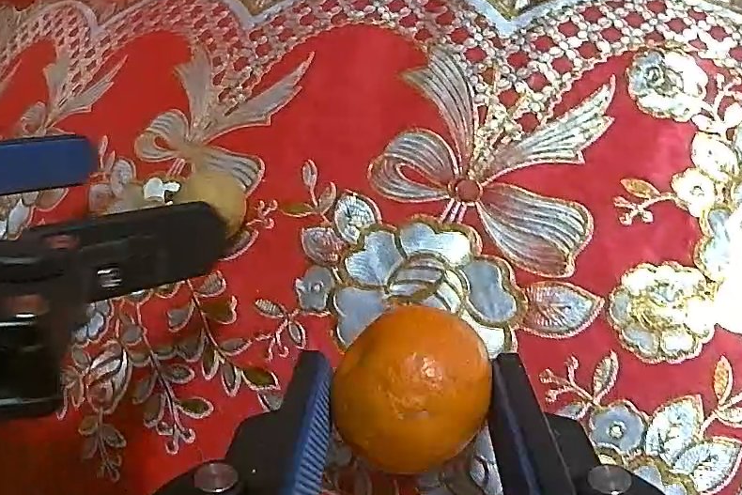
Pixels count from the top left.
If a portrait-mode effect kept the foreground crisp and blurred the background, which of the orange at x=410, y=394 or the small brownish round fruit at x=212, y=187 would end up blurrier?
the small brownish round fruit

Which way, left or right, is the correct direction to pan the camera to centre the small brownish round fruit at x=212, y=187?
left

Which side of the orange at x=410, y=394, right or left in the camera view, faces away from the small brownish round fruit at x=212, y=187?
right

